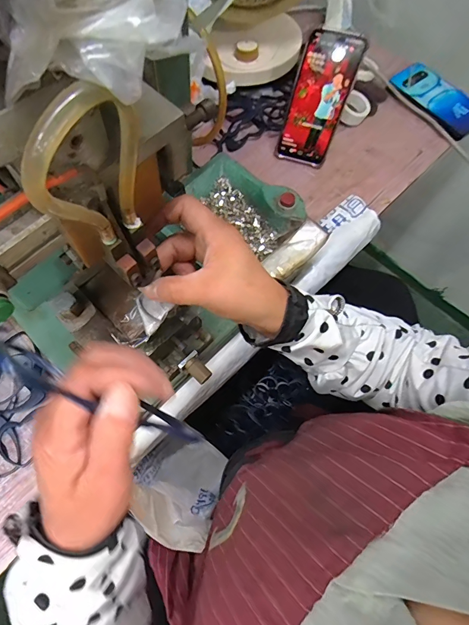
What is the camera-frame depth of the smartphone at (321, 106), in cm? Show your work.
Opposite edges: (342, 31), (293, 160)
True size parallel to the image plane: about 20.2 cm
Apparent size = sqrt((342 - 293)^2 + (160 - 31)^2) = 138 px
Focal length: about 360 px
Distance from the camera = focal length * true size / apparent size = 360 * 20.2 / 138 = 52.7 cm
